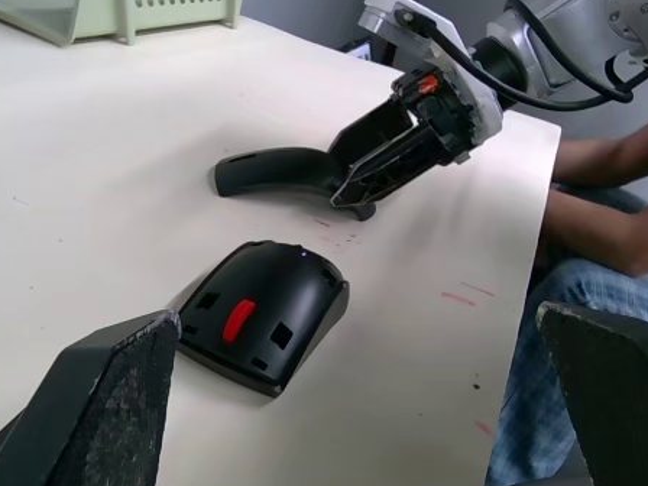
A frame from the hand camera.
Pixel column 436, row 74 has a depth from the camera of 13 in.
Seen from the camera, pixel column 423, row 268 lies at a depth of 14 in.
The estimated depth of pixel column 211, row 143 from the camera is 17 in.
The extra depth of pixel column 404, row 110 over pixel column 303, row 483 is 6 in.
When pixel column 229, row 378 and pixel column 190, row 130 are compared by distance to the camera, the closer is pixel column 229, row 378.
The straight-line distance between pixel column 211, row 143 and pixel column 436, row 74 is 7 in.
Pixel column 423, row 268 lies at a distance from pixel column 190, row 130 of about 9 in.
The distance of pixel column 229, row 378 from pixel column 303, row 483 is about 2 in.
